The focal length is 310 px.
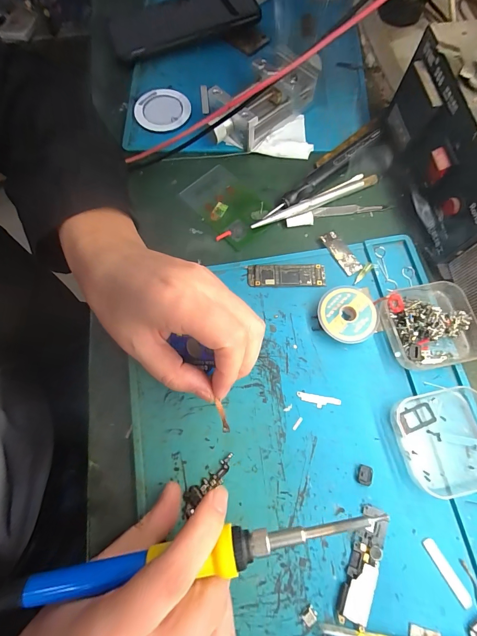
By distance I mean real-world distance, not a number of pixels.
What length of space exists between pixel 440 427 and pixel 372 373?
2.21 inches

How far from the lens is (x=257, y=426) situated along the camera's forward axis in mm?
223

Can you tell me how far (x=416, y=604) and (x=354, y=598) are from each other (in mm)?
39

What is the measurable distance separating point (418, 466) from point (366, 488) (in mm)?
38

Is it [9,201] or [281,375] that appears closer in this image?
[281,375]

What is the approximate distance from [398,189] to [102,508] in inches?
13.96

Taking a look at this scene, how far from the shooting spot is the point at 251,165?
30.1cm

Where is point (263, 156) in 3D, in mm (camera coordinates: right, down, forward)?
(25, -160, 304)

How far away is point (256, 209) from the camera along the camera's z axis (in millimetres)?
285

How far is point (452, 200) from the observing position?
224mm

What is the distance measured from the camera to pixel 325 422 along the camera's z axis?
22.4 centimetres

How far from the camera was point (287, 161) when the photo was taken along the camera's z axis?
30.4 centimetres

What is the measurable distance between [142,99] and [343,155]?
0.214 m

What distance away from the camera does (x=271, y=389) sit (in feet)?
0.762

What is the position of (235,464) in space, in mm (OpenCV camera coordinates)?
(-2, 103, 215)

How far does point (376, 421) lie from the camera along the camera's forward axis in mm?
223

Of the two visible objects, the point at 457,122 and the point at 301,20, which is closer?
the point at 457,122

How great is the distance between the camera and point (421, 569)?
195 mm

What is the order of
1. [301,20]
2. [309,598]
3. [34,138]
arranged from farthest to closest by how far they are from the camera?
[301,20], [34,138], [309,598]

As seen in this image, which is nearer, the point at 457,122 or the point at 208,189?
the point at 457,122

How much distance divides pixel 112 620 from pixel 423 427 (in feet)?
0.687

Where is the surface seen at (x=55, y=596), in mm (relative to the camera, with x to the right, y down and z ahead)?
(-93, 142, 157)

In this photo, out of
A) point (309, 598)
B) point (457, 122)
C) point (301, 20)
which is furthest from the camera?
point (301, 20)
